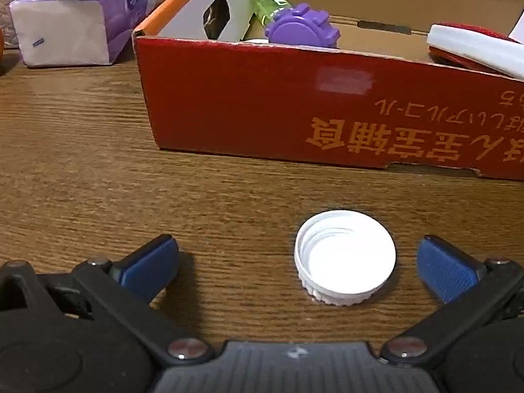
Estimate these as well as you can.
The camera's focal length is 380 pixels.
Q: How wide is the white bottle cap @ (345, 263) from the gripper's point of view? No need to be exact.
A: 4 centimetres, roughly.
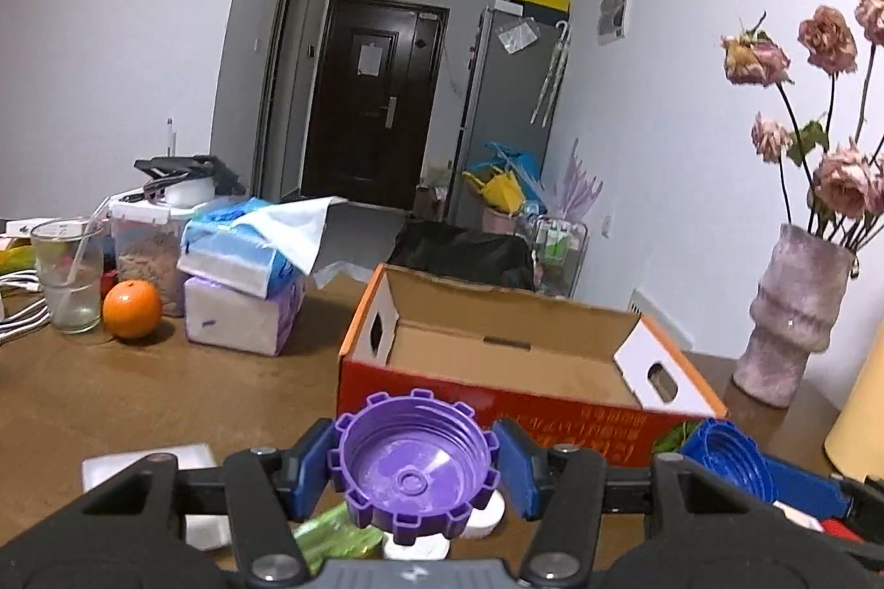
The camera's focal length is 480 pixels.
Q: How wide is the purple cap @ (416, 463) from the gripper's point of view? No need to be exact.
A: 5 centimetres, roughly.
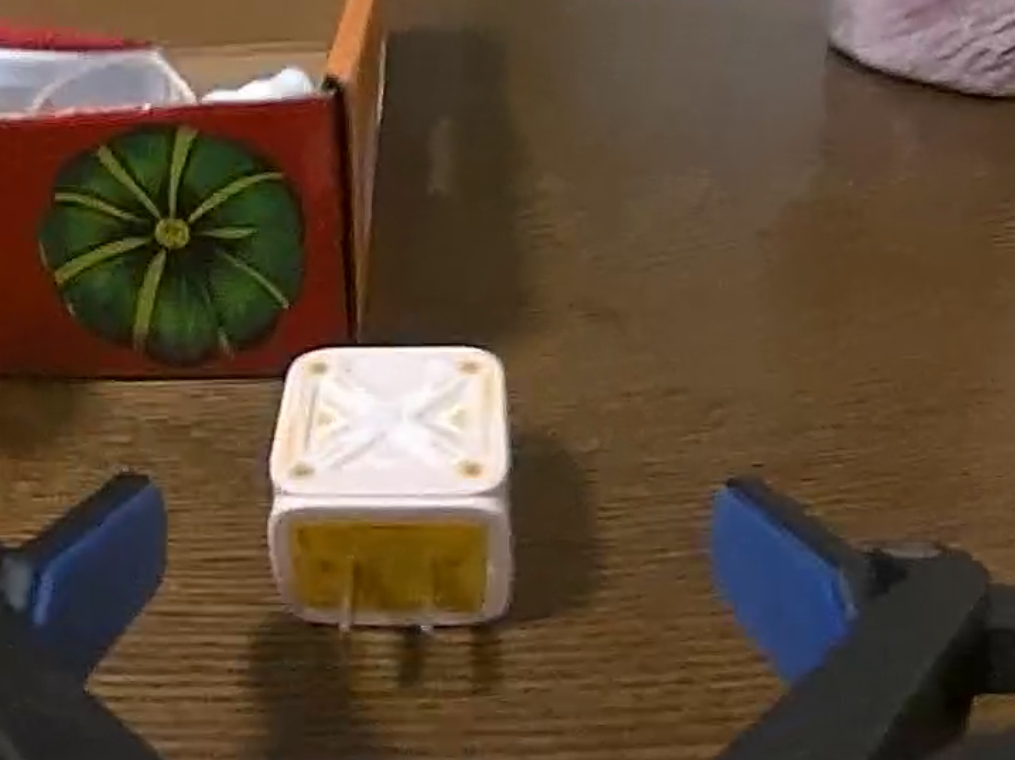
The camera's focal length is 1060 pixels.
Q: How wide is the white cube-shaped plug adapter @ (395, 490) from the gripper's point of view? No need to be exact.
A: 3 centimetres, roughly.
